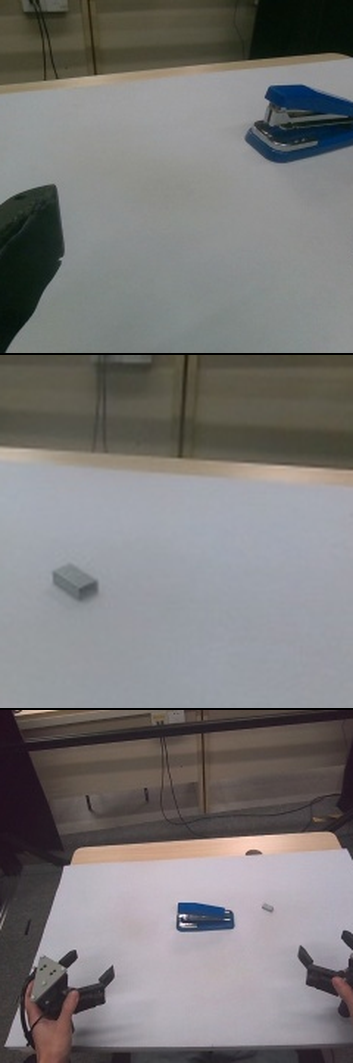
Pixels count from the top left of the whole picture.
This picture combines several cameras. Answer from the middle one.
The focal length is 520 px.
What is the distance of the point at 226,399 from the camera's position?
1524mm

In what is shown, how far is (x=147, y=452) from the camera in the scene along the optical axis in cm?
160.0

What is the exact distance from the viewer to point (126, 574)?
29.2 centimetres

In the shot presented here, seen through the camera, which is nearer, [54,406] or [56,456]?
[56,456]

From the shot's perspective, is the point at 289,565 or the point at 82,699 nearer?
the point at 82,699

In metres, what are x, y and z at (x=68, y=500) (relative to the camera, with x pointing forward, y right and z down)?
(0.381, -0.080, -0.023)

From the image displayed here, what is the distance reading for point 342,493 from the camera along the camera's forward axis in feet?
1.339

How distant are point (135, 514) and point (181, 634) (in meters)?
0.134

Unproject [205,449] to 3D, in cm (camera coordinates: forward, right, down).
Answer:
(158.7, 7.5, -23.8)

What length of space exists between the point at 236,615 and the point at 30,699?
11.0 cm

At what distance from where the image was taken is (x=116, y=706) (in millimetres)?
203

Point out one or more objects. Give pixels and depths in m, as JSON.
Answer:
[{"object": "staple block", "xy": [75, 579], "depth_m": 0.273}]

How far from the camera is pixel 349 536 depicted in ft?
1.133

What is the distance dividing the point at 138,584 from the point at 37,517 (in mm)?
110

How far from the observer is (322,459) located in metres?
1.571

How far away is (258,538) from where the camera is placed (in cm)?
33.8

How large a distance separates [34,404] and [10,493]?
48.55 inches

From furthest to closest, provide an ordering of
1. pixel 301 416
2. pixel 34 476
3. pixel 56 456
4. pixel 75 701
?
pixel 301 416 → pixel 56 456 → pixel 34 476 → pixel 75 701
